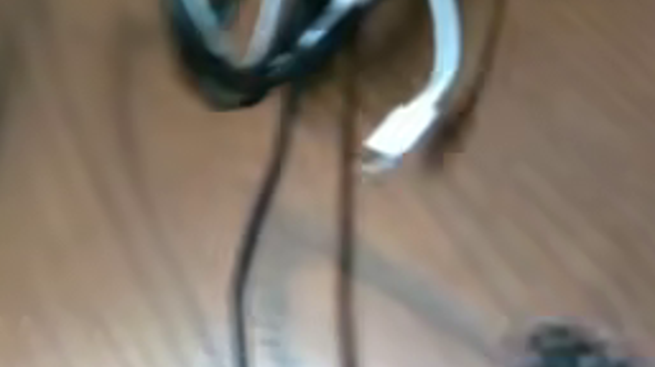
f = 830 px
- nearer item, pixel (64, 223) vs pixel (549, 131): pixel (549, 131)
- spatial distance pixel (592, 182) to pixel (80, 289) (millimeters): 184
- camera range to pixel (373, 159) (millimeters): 288
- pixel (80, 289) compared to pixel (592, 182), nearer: pixel (592, 182)
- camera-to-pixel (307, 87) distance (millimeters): 303
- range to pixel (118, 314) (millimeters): 302
